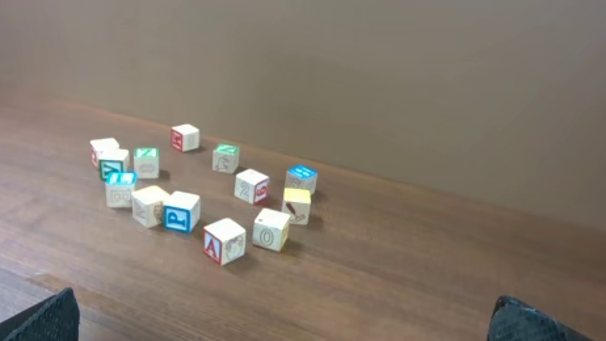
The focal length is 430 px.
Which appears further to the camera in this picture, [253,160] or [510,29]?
[253,160]

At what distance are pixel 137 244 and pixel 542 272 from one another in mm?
422

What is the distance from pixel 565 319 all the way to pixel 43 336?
44.6cm

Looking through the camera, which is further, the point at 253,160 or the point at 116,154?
the point at 253,160

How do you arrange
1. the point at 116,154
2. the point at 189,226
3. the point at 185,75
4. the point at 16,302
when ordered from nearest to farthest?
the point at 16,302 → the point at 189,226 → the point at 116,154 → the point at 185,75

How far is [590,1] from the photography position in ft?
1.592

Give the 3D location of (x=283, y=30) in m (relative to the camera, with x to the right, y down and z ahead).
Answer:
(-0.027, -0.198, 0.598)

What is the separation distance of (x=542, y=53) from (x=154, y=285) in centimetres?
50.5

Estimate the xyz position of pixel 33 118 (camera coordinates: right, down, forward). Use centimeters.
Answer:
(-43.5, -8.4, 66.2)

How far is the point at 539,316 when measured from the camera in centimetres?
8.3

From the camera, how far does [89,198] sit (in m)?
0.474

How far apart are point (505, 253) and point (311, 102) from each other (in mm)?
320

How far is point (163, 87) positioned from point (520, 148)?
0.541 metres

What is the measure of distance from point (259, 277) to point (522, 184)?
1.287 feet

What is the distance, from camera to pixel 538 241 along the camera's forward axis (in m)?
0.521

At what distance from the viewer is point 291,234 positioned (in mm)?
466

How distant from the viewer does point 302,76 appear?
2.020 feet

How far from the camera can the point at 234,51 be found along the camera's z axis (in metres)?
0.632

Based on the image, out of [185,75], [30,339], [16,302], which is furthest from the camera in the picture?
[185,75]

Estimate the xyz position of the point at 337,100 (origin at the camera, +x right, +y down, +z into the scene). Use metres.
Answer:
(0.049, -0.101, 0.613)

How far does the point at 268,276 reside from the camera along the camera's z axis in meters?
0.397

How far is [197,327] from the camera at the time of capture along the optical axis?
1.086 ft

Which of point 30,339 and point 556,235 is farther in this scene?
point 556,235
